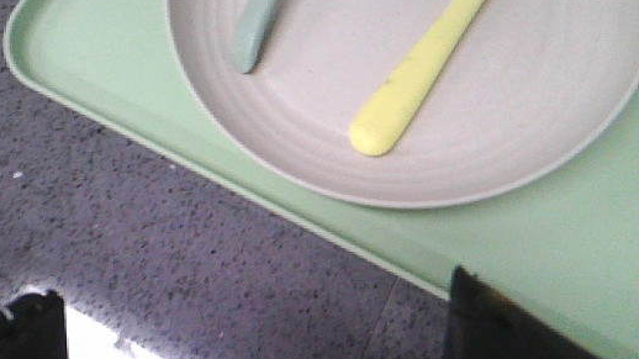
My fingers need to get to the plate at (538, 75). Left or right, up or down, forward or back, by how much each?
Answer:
13.8 cm right, 0.8 cm up and 19.3 cm forward, gripper frame.
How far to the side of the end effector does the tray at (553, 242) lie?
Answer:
About 13.3 cm right, I think.
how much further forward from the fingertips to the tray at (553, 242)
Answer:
14.3 cm more.
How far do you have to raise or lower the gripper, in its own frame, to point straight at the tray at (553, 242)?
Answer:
In the gripper's frame, the vertical correction needed to align with the tray at (553, 242) is 5.5 cm down.
